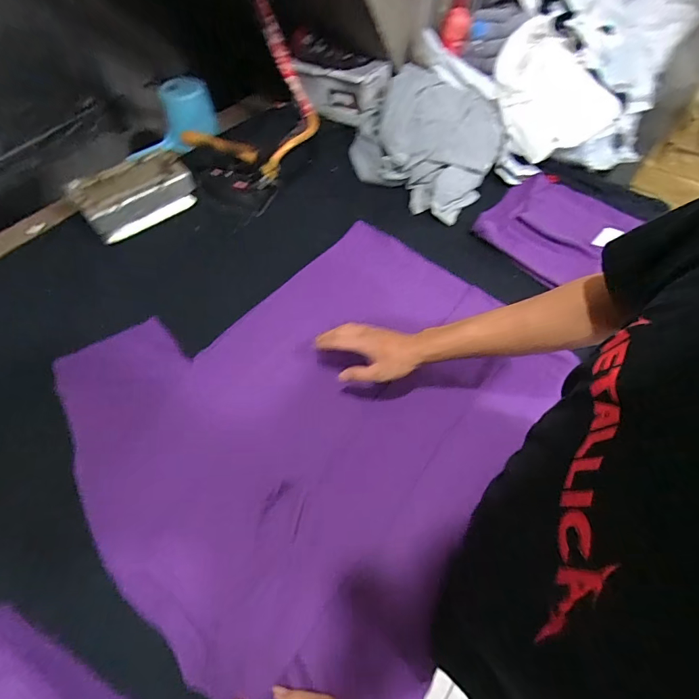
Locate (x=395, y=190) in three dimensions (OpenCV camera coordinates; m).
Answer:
(0.105, -0.368, 0.938)

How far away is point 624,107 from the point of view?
931mm

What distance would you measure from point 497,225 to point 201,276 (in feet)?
2.272

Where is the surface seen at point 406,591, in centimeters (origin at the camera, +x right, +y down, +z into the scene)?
(7.6, 32.0, 53.8)

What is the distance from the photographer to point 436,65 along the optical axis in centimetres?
95.1

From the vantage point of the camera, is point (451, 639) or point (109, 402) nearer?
point (451, 639)

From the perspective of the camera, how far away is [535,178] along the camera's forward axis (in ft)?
3.125

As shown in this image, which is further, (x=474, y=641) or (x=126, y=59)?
(x=126, y=59)

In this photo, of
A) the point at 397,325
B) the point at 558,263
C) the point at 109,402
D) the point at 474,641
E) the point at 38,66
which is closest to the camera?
the point at 474,641

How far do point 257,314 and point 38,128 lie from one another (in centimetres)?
95.5

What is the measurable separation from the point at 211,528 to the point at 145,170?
29.89 inches

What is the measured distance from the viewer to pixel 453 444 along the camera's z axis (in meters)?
0.621

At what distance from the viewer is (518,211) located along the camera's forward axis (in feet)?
2.866

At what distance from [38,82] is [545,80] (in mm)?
1265

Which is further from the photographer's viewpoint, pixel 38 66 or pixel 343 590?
pixel 38 66

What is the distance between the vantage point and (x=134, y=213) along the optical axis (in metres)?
0.842

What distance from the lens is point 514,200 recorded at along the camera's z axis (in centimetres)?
91.1

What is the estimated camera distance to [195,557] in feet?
1.764

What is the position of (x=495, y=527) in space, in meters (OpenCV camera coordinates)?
(0.199, 0.243, 0.554)

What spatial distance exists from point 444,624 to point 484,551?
102mm

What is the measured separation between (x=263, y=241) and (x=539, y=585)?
841 mm

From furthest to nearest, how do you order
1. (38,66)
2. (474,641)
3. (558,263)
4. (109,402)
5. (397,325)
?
(38,66) → (558,263) → (397,325) → (109,402) → (474,641)

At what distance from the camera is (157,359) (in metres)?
0.676
